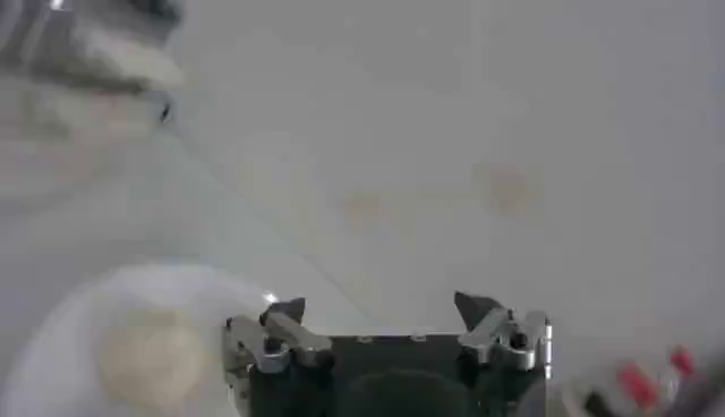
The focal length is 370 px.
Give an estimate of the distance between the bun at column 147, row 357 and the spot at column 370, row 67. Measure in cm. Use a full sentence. Going straight from the bun at column 147, row 357 to the spot at column 370, row 67 covers 47.0 cm.
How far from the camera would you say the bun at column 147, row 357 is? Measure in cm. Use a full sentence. The camera depth at the bun at column 147, row 357 is 31.1 cm.
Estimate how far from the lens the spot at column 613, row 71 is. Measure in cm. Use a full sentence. The camera depth at the spot at column 613, row 71 is 54.5 cm.
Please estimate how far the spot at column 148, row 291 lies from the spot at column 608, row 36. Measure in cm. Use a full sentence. Measured in 3D, the distance from the spot at column 148, row 291 to the spot at column 608, row 36 is 68.2 cm.
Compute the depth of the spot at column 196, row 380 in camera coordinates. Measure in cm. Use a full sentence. The spot at column 196, row 380 is at a depth of 32.4 cm.
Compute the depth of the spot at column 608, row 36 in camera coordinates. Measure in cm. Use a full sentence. The distance between the camera and the spot at column 608, row 36 comes out to 53.3 cm.
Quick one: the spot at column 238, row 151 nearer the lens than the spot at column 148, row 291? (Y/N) N
